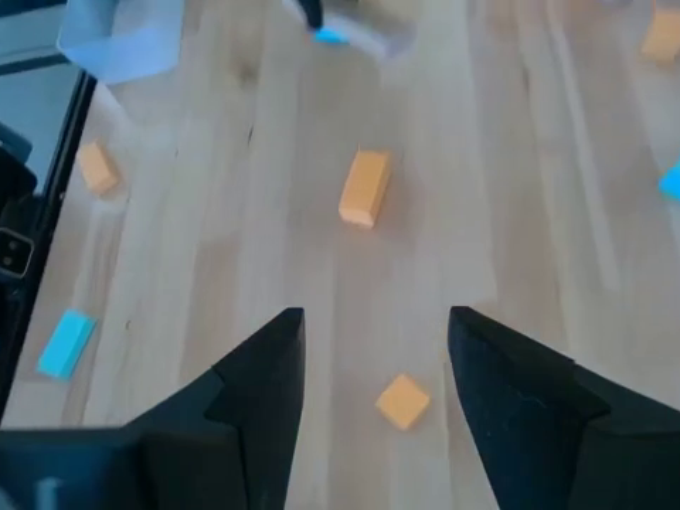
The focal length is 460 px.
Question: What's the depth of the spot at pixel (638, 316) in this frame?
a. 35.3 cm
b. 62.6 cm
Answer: a.

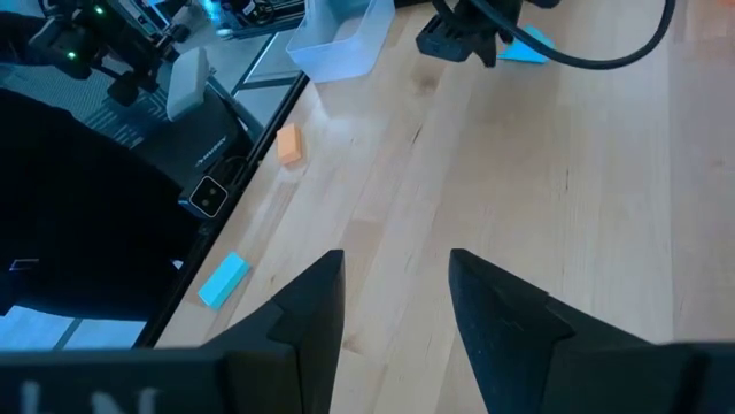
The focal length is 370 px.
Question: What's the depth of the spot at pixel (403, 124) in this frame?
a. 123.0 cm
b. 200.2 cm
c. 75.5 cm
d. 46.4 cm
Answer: d.

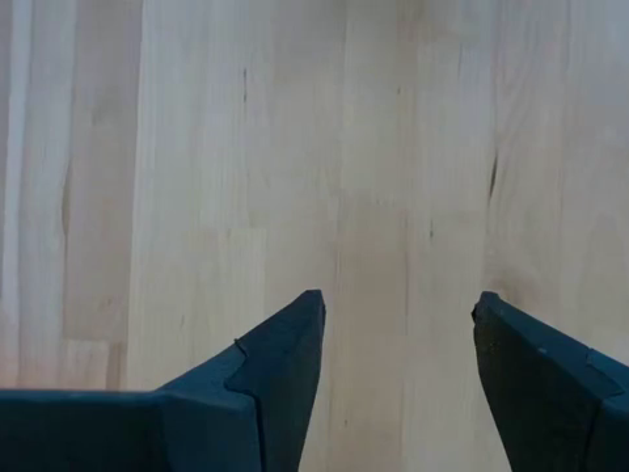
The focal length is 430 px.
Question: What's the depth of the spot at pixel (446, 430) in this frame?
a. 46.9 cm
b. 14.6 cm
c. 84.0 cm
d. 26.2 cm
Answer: d.

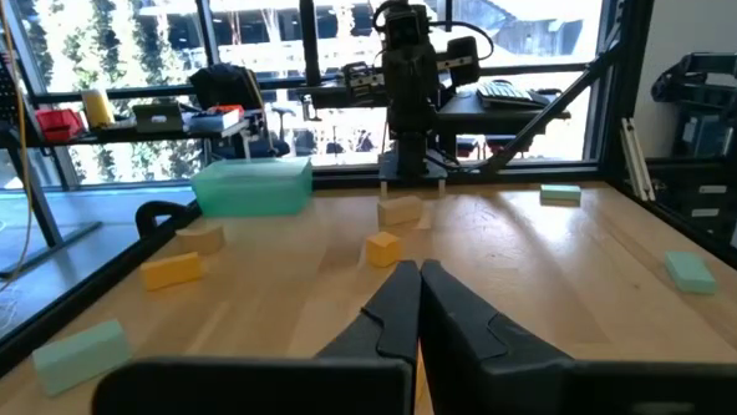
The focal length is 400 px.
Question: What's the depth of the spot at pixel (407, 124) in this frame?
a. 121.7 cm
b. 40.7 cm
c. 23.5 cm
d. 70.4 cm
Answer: d.

